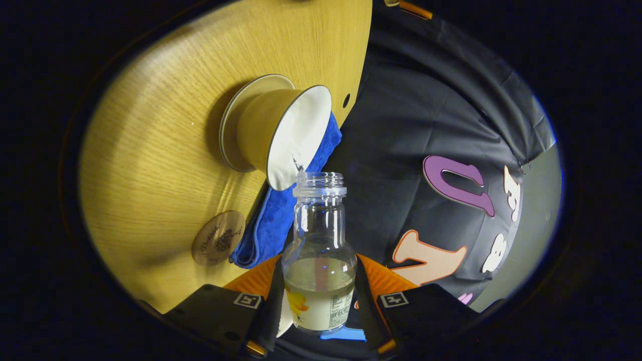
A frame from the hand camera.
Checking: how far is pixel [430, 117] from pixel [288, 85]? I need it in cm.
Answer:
68.1
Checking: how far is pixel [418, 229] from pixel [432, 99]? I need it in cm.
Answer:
64.0
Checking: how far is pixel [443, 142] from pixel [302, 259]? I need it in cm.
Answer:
71.8
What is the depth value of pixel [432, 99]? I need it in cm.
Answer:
49.1
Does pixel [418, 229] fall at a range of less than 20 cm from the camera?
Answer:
No
